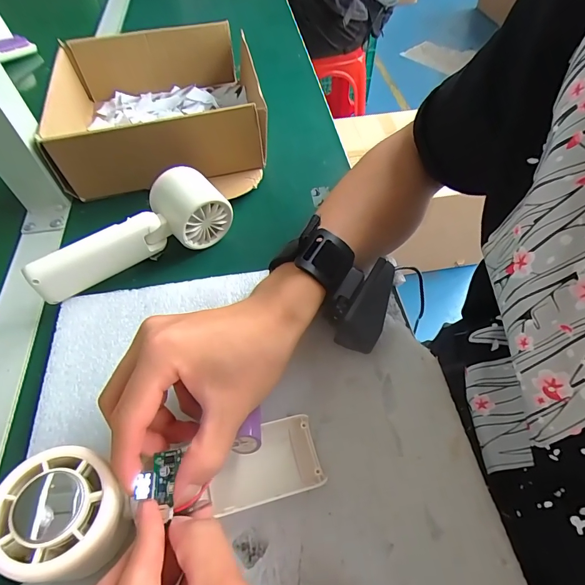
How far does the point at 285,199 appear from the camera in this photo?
0.40 meters

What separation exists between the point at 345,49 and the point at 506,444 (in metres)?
1.27

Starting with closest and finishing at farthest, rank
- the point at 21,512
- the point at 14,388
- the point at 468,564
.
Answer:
1. the point at 21,512
2. the point at 468,564
3. the point at 14,388

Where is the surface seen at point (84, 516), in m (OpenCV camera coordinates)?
(-0.100, 0.107, 0.180)

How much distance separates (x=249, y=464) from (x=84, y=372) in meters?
0.14

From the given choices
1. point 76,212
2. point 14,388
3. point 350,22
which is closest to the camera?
point 14,388

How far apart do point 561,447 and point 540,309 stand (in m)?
0.08

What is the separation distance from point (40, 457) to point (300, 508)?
144 mm

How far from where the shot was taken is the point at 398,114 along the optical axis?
118.1 centimetres

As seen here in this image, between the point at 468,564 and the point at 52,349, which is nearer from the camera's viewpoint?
the point at 468,564

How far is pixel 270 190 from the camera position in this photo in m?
0.39

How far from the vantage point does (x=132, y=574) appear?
0.15 m

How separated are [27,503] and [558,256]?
291 mm

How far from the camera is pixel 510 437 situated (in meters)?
0.28

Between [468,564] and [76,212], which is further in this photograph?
[76,212]

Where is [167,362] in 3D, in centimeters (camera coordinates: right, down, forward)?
(-6.2, 3.5, 18.6)

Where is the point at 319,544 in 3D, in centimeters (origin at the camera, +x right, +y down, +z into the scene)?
(1.5, 14.4, 21.4)

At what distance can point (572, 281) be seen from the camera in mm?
200

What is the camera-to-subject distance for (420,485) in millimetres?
227

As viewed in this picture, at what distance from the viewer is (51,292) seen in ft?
0.96

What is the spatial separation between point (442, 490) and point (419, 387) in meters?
0.06

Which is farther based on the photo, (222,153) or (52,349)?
(222,153)

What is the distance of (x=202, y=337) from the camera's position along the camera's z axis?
0.20 metres
